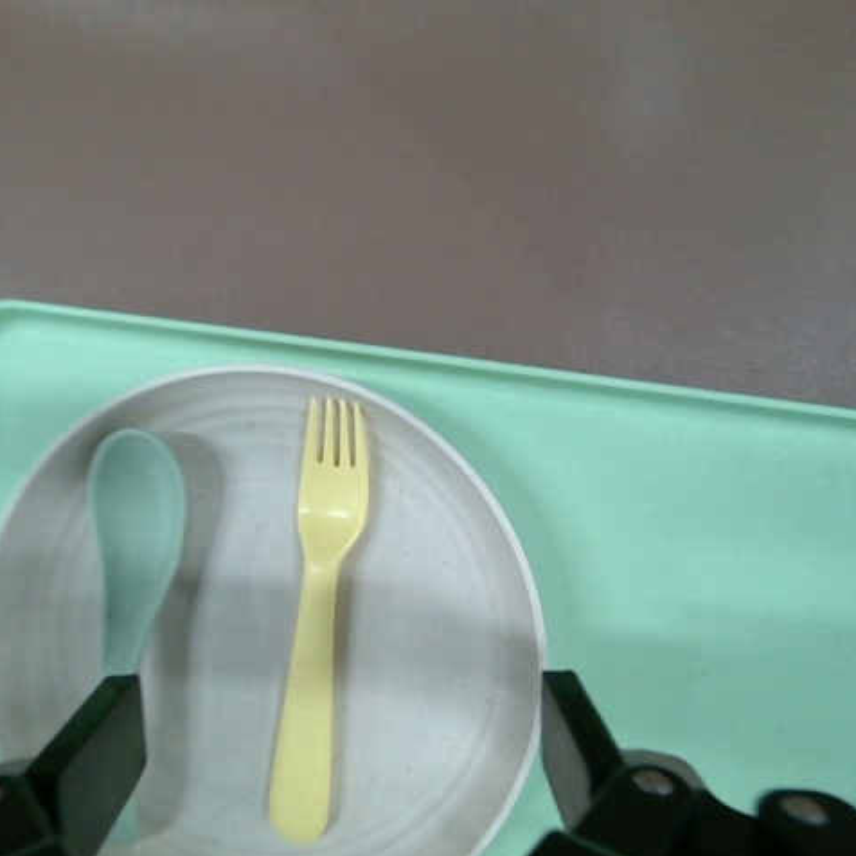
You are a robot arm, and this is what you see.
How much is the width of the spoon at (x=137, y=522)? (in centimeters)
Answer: roughly 3.0 cm
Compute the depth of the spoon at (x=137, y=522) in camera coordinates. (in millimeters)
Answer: Looks like 254 mm.
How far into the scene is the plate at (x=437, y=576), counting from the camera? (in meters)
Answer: Estimated at 0.249 m.
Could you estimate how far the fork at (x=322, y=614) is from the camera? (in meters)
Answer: Depth: 0.245 m.
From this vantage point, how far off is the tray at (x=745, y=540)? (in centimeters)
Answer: 24.0 cm, roughly.
